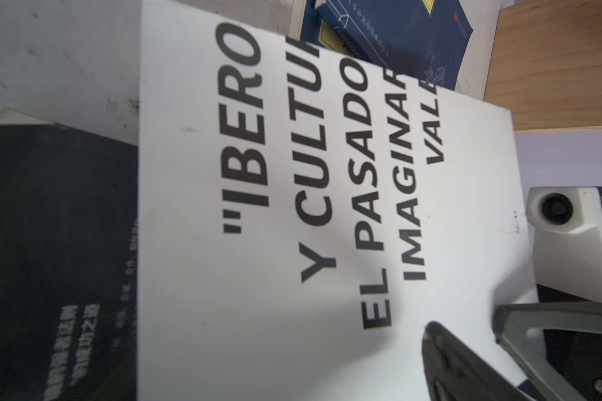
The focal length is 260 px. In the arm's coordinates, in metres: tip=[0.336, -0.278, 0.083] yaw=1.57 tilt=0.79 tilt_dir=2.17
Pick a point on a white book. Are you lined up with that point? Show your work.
White book: pixel (333, 221)
Where the gripper would land if lowered vertically: (292, 340)
Offset right in the image ≈ 0.013 m
Offset up in the image ≈ 0.040 m
Image right, in the arm's axes = (cos(yaw), sin(yaw)) = (cos(1.57), sin(1.57)) = (0.001, 1.000)
Image up, in the arm's axes = (-sin(yaw), cos(yaw)) = (-1.000, 0.001)
Move = offset right * image right + offset up * image up = 0.013 * (0.001, 1.000) + 0.040 * (-1.000, 0.001) = (-0.040, 0.013) m
New position = tip + move = (0.336, -0.278) + (-0.040, 0.013) = (0.296, -0.265) m
Length of the move = sqrt((-0.040)^2 + 0.013^2) = 0.042 m
Lined up (within 0.02 m)? 0.042 >= 0.02, so no
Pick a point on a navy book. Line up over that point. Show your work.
Navy book: pixel (392, 8)
Where the gripper would land if lowered vertically: (292, 340)
Offset right in the image ≈ 0.124 m
Offset up in the image ≈ 0.170 m
Image right, in the arm's axes = (cos(yaw), sin(yaw)) = (cos(1.57), sin(1.57)) = (0.001, 1.000)
Image up, in the arm's axes = (-sin(yaw), cos(yaw)) = (-1.000, 0.001)
Move = offset right * image right + offset up * image up = 0.124 * (0.001, 1.000) + 0.170 * (-1.000, 0.001) = (-0.170, 0.124) m
New position = tip + move = (0.336, -0.278) + (-0.170, 0.124) = (0.166, -0.154) m
Length of the move = sqrt((-0.170)^2 + 0.124^2) = 0.210 m
Lined up to begin with (within 0.02 m)? 0.210 >= 0.02, so no
